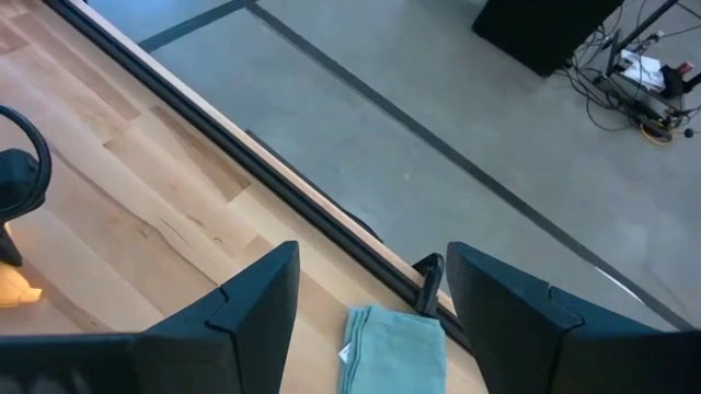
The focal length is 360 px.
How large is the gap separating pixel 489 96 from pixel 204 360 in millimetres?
2338

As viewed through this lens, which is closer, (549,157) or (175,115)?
(175,115)

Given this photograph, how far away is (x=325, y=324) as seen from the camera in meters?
0.404

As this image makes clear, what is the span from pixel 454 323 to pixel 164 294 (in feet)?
1.080

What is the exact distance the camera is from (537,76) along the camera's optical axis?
2.393 m

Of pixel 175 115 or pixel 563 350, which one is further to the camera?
pixel 175 115

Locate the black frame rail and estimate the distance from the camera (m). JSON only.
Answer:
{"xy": [312, 208], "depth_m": 0.453}

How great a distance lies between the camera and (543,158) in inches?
78.95

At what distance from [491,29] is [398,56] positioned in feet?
2.574

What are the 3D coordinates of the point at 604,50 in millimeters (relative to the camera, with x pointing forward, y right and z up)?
(2737, 1975, 1121)

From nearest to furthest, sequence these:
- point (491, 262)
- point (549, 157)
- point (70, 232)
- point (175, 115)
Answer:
point (491, 262) → point (70, 232) → point (175, 115) → point (549, 157)

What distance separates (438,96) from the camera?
200.5 cm

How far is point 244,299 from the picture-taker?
2.70 inches

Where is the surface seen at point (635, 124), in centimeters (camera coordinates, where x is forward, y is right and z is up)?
(244.3, 198.2, 49.3)

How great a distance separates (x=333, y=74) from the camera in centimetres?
185.3

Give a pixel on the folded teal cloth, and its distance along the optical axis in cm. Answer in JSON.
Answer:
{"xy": [395, 350], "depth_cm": 40.1}

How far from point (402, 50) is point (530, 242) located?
1.284 meters

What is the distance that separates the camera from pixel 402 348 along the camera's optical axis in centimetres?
40.4

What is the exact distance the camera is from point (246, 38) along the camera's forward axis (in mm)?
1806
